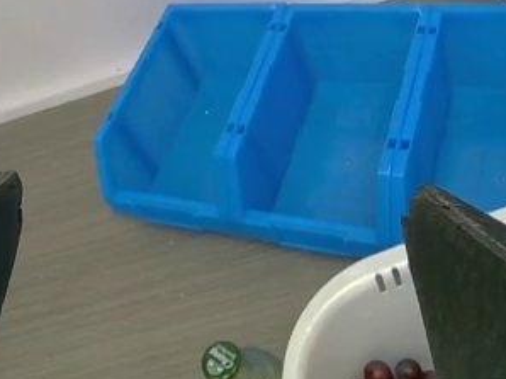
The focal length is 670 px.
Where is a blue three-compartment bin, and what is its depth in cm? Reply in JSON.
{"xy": [289, 124], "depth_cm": 71.0}
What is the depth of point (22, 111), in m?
0.921
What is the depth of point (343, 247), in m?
0.598
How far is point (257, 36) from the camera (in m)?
0.749
